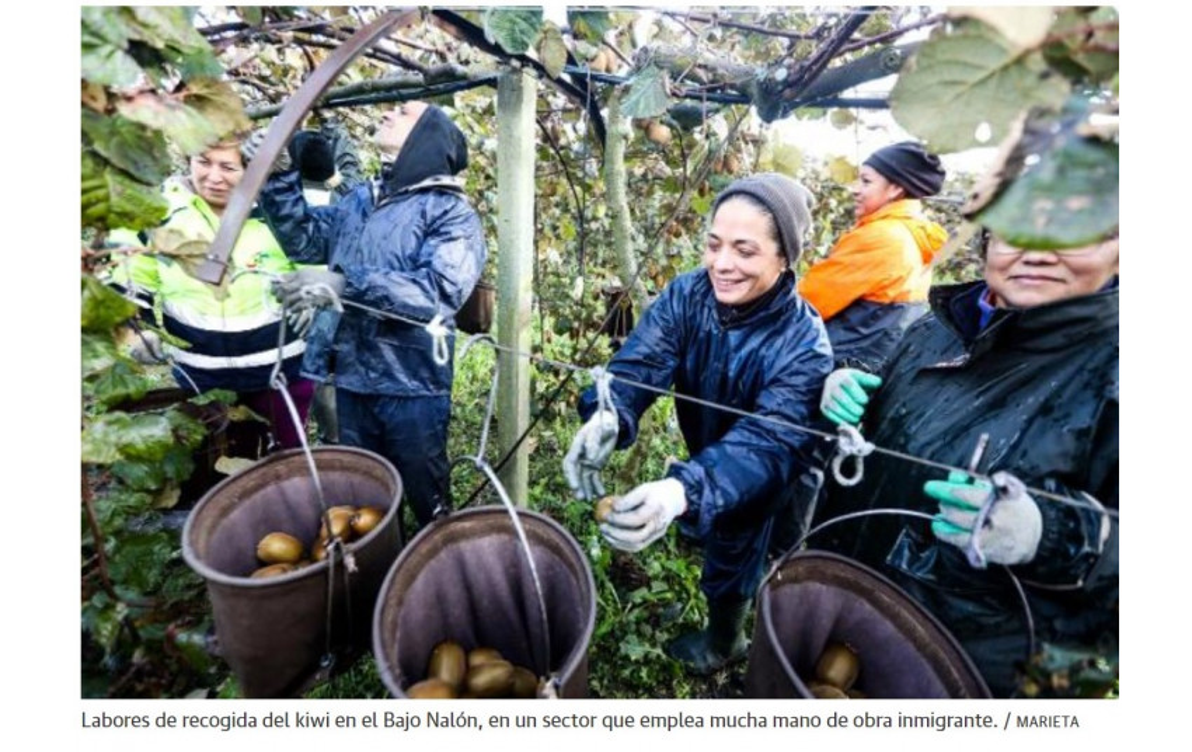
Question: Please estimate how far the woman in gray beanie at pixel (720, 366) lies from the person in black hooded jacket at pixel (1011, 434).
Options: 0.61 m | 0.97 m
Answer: 0.61 m

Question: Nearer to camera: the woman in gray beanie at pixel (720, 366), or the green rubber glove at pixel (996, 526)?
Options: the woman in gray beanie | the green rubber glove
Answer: the green rubber glove

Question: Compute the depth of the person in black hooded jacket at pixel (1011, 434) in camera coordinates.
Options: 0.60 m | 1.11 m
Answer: 1.11 m

